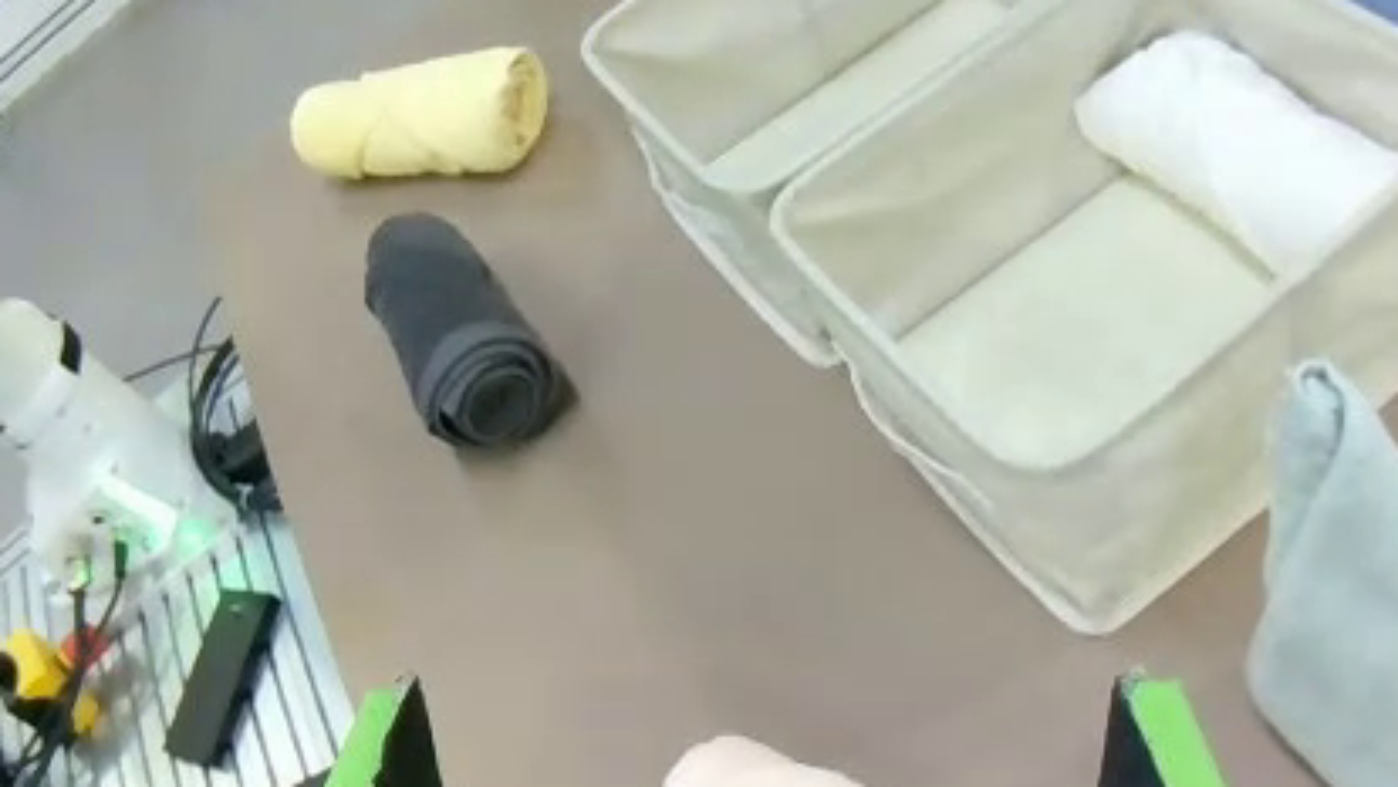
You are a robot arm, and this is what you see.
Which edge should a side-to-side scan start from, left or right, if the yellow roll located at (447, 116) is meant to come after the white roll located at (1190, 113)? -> right
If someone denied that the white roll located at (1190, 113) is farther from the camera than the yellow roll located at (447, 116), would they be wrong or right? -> right
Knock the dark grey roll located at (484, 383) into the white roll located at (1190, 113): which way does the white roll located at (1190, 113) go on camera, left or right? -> right
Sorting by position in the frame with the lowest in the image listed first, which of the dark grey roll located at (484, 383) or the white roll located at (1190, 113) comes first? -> the dark grey roll
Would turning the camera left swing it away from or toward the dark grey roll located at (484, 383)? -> toward
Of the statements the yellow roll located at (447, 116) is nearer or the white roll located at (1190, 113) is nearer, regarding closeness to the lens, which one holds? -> the white roll is nearer
